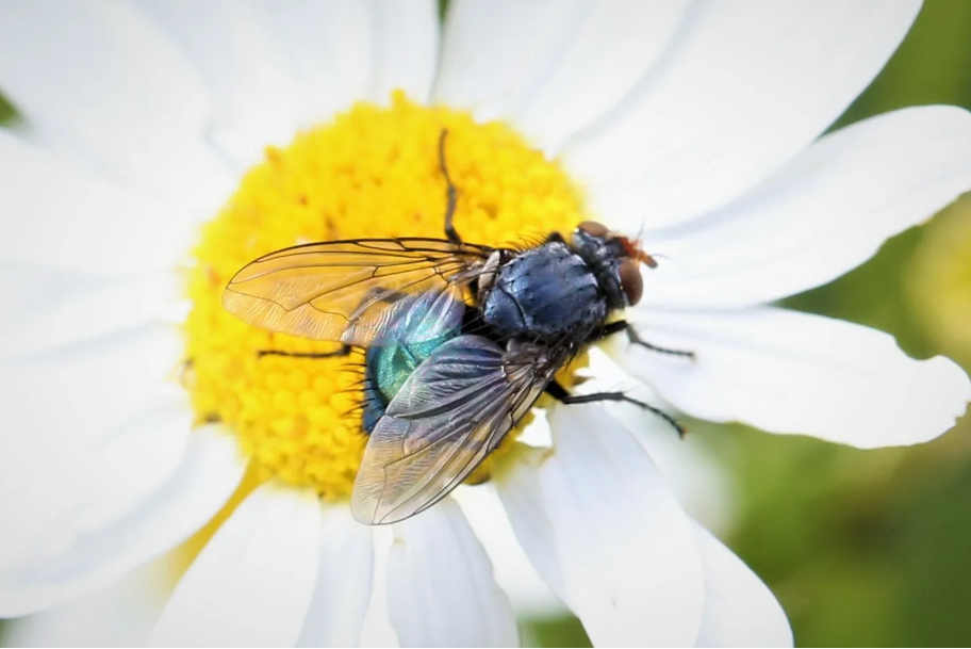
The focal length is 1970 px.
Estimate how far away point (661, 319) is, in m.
0.059
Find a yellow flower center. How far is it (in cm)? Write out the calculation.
Location: (331, 206)
Opposite edges: (216, 420), (468, 116)
Size in pixels = √((468 - 216)² + (420 - 116)²) = 395 px
Actual size ≈ 1.2 cm
Distance = focal length × actual size / size in pixels = 1970 × 1.2 / 395 = 6.0 cm
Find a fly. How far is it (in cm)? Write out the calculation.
Location: (446, 339)
Opposite edges: (229, 310), (689, 352)
Size in pixels = √((689 - 229)² + (352 - 310)²) = 462 px
Actual size ≈ 1.3 cm
Distance = focal length × actual size / size in pixels = 1970 × 1.3 / 462 = 5.5 cm
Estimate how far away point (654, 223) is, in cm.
6.1
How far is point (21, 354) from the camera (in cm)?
5.9
